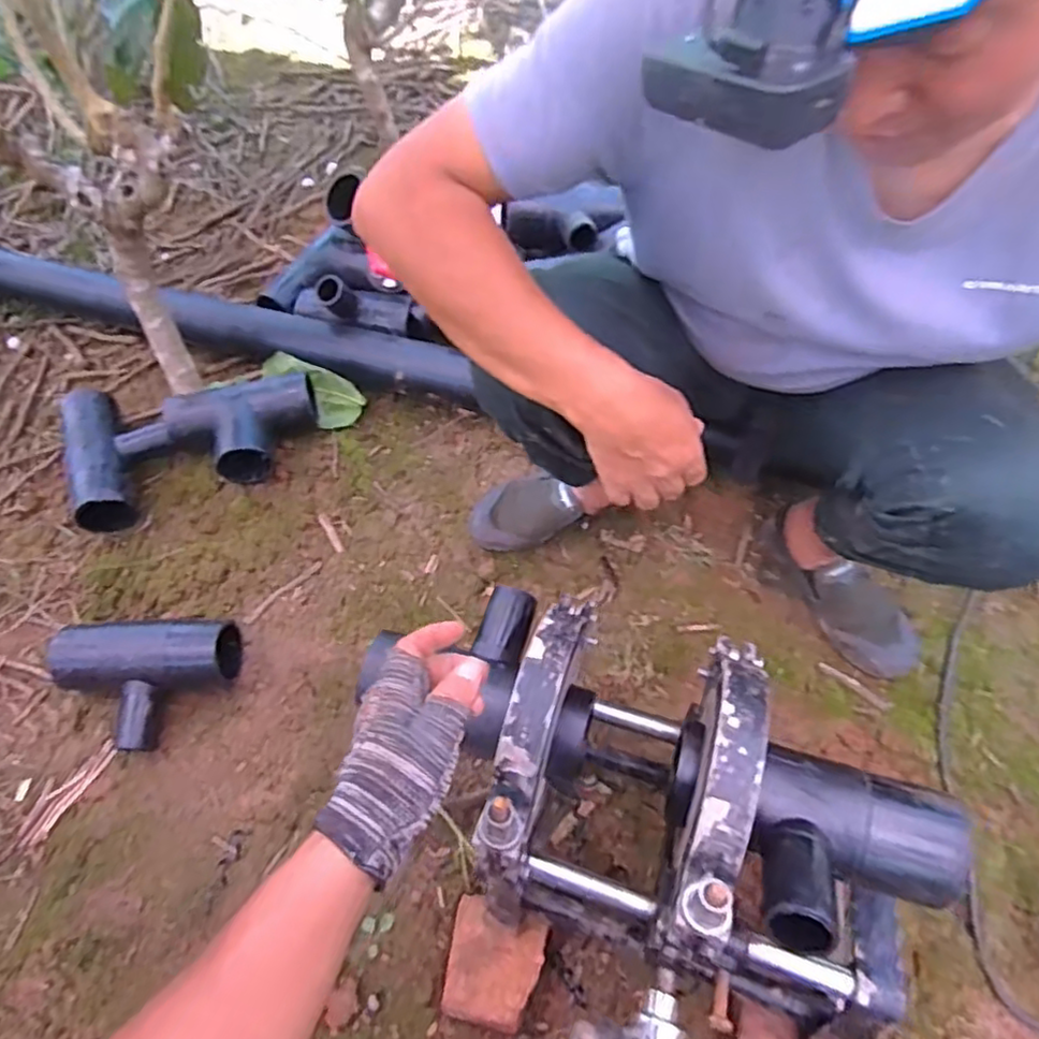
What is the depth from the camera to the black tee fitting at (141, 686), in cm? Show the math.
Opposite edges: (46, 665), (243, 659)
Actual size across the view ≈ 25.6 cm
Size in pixels = √((243 − 46)² + (665 − 659)²) = 197 px
Focal length ≈ 700 px
Depth = focal length × actual size / size in pixels = 700 × 25.6 / 197 = 91.0 cm
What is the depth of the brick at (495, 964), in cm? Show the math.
Opposite edges: (483, 897), (449, 1017)
Actual size across the view ≈ 13.4 cm
Size in pixels = √((483 − 449)² + (1017 − 897)²) = 125 px
Depth = focal length × actual size / size in pixels = 700 × 13.4 / 125 = 75.0 cm
